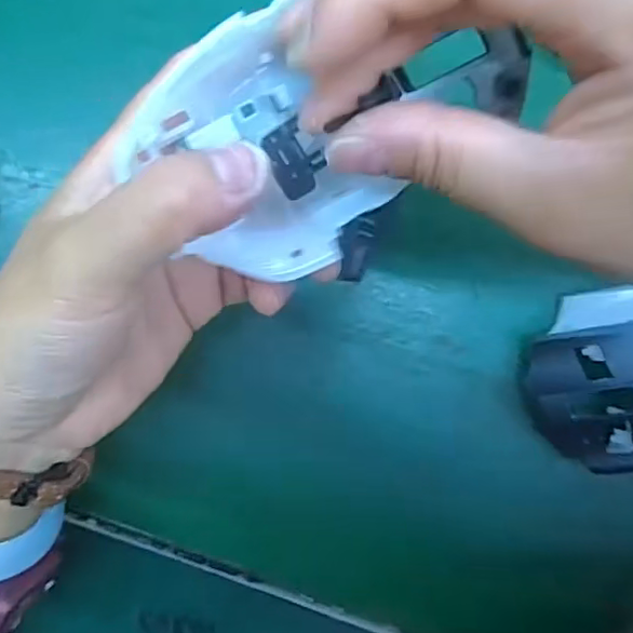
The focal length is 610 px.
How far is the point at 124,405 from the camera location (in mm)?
188

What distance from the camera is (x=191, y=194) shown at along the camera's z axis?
133 mm

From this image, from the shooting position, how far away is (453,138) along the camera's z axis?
0.14m

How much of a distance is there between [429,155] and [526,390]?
0.531ft

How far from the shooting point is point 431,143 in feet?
0.46

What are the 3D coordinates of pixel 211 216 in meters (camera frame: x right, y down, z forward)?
(-0.025, -0.024, 0.138)

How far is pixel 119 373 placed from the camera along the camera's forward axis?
0.607ft

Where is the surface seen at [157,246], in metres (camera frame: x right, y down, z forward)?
(-0.037, -0.017, 0.135)

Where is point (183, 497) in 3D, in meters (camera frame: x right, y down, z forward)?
(-0.061, 0.075, 0.276)

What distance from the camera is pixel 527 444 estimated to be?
0.917 ft

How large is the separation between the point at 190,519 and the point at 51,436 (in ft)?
0.38

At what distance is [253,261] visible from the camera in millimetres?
174

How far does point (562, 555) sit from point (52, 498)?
198 millimetres

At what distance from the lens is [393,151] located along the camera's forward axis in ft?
0.47

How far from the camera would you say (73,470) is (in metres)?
0.19

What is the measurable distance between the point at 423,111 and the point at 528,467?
0.606 feet

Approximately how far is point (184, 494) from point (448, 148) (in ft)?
0.65
